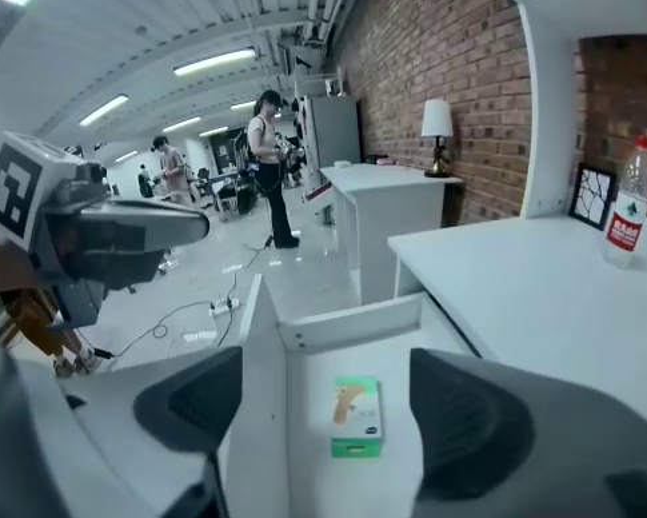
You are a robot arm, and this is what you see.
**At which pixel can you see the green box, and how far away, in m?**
358,417, 0.260 m

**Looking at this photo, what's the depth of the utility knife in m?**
No utility knife in this image.

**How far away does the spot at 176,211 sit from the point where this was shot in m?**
0.137

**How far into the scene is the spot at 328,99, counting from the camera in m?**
1.809

